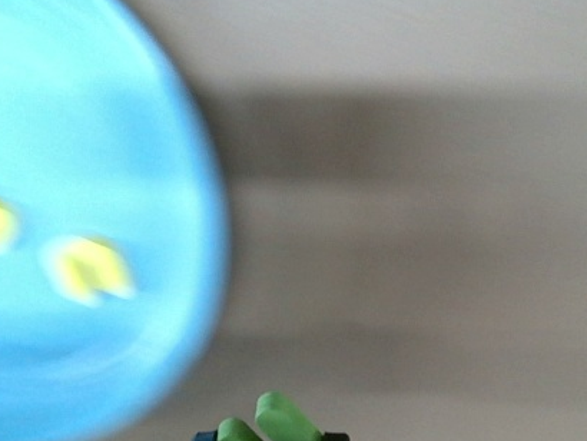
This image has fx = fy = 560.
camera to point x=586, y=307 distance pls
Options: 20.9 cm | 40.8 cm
20.9 cm
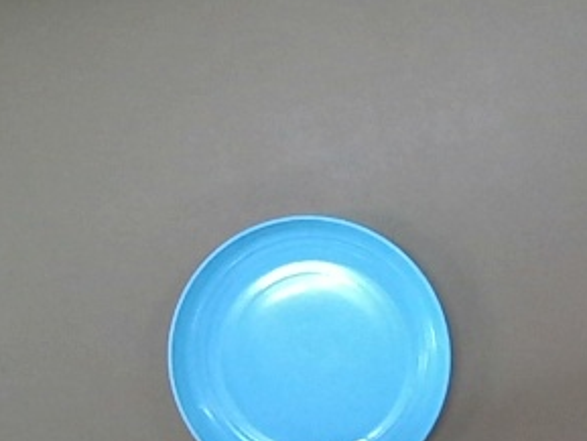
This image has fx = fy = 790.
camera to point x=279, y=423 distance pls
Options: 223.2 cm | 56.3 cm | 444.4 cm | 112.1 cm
56.3 cm
